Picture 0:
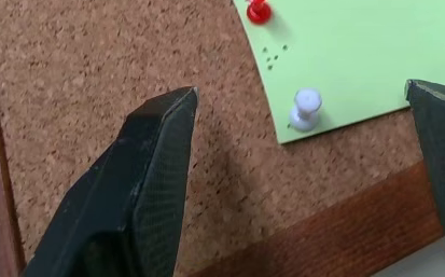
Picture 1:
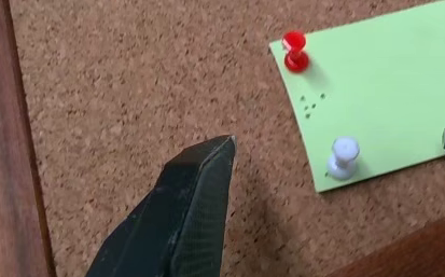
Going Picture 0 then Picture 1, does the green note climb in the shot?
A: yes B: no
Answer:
B: no
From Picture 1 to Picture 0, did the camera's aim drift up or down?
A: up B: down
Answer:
B: down
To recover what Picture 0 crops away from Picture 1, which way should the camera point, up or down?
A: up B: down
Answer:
A: up
